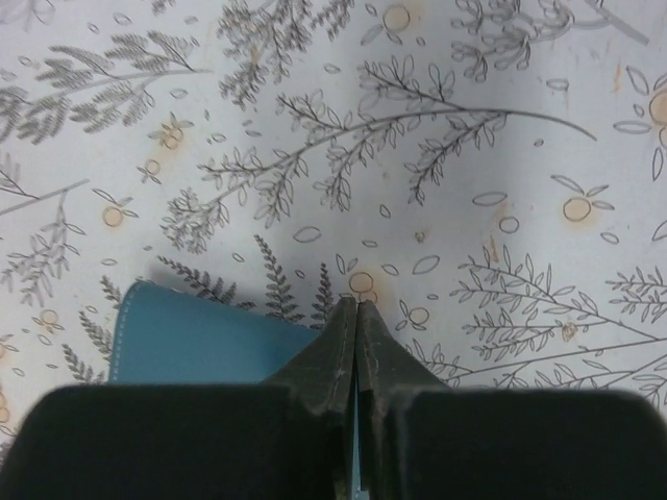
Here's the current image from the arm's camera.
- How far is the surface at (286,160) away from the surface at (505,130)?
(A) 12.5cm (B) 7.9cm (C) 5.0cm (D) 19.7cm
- (B) 7.9cm
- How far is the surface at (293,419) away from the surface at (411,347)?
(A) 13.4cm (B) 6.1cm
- (A) 13.4cm
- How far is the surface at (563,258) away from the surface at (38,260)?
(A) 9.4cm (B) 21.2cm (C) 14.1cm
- (B) 21.2cm
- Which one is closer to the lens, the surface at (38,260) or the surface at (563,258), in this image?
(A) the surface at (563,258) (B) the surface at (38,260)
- (A) the surface at (563,258)
